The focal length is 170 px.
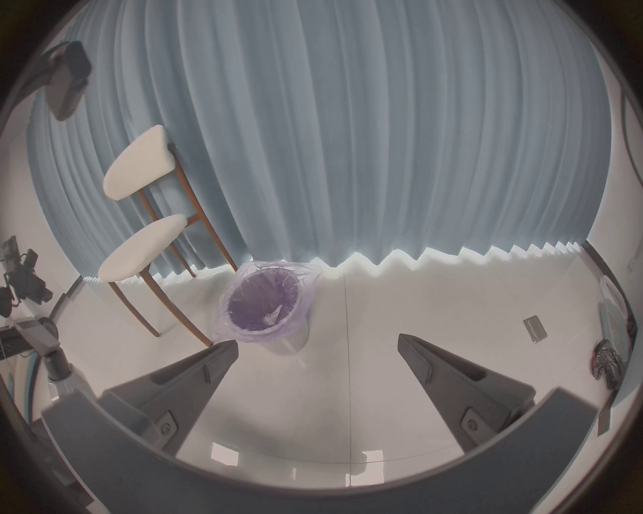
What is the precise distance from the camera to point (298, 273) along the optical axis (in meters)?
0.498

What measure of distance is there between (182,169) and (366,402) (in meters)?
1.017

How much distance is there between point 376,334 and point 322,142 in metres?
0.650

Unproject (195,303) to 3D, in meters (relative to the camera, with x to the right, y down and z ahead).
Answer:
(-0.659, 0.239, 0.780)

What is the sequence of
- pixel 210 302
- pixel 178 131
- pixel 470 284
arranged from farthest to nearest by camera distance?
pixel 210 302, pixel 470 284, pixel 178 131

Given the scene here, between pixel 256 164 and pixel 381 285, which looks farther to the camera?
pixel 381 285

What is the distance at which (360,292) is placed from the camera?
2.361 feet

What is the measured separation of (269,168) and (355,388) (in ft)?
2.388

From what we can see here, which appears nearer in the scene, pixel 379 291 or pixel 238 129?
pixel 238 129

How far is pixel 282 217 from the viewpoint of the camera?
63.2cm

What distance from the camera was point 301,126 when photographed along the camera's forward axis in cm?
46.3

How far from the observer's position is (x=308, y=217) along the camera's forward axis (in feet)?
2.387

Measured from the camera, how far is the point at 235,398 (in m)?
0.433

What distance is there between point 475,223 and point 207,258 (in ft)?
4.483

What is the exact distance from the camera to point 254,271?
539 mm

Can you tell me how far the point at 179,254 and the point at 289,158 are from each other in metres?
0.822

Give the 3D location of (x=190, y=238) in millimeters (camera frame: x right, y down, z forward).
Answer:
(-691, -101, 796)

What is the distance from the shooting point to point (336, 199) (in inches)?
23.98

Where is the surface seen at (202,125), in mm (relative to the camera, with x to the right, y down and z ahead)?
(-394, -440, 426)

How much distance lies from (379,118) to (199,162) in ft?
2.169

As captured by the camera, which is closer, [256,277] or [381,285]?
[256,277]

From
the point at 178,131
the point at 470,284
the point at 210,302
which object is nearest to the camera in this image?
the point at 178,131

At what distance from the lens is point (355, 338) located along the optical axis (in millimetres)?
568
